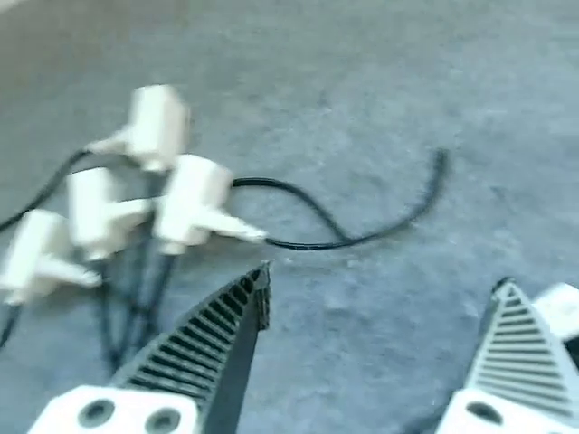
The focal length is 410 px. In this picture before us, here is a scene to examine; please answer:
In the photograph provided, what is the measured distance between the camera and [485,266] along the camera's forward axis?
204mm

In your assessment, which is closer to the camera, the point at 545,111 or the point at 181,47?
the point at 545,111

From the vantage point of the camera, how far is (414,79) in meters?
0.246

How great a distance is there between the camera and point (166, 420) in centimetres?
7.3

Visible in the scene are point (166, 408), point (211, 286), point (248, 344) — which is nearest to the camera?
point (166, 408)

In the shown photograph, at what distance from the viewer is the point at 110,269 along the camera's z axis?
0.258m

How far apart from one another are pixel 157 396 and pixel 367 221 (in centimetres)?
16.8

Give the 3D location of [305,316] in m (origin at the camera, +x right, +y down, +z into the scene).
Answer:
(0.009, 0.053, 0.219)

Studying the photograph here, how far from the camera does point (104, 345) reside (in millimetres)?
243

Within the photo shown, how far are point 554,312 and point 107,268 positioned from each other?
0.243m

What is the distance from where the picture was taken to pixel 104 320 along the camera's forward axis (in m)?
0.248

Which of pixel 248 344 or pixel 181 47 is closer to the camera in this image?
pixel 248 344

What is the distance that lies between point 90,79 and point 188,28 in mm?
86

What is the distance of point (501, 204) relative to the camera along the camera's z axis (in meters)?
0.211

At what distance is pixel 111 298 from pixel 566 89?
28.7 cm

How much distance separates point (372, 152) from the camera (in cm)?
23.8

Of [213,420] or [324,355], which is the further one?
[324,355]

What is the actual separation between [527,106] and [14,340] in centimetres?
33.5

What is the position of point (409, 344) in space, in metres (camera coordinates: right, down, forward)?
(0.059, 0.063, 0.202)

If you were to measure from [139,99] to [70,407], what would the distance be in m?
0.217

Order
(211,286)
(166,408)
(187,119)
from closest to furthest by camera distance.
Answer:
(166,408) < (211,286) < (187,119)

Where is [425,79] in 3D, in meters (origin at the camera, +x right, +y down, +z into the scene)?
(0.081, -0.082, 0.244)

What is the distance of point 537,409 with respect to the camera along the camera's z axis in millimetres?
78
